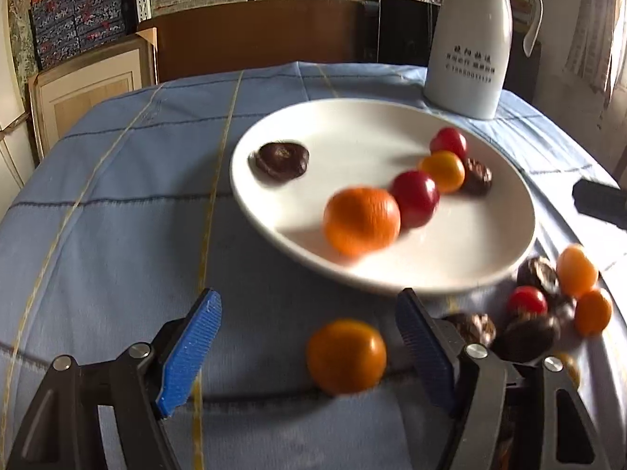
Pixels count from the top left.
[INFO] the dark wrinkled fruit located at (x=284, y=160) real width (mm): 43
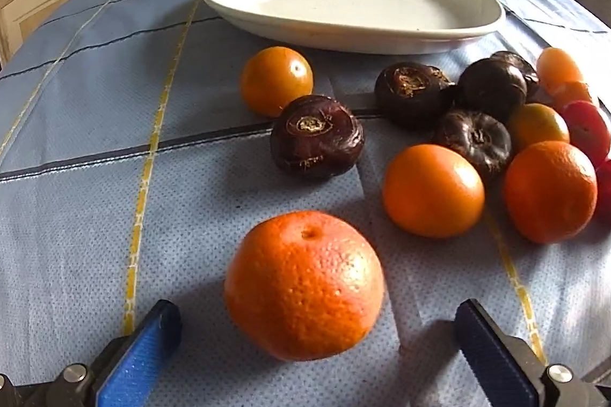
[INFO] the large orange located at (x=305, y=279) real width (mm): 43
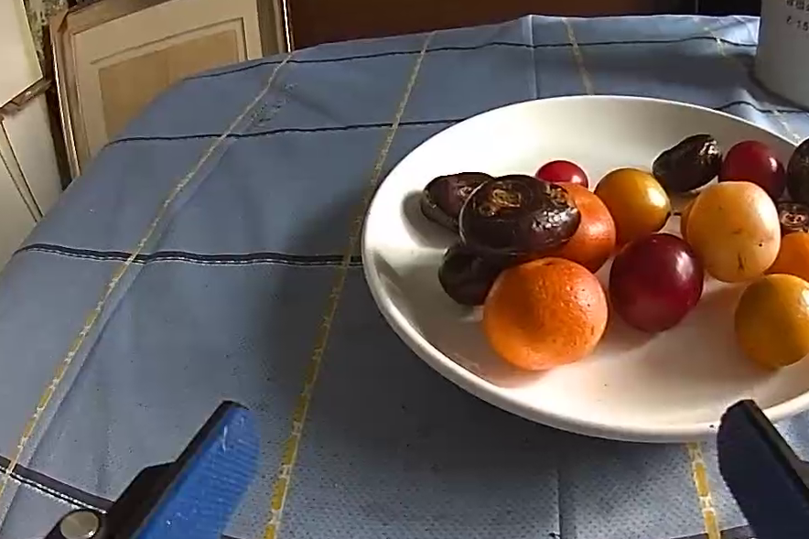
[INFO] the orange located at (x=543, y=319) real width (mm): 46
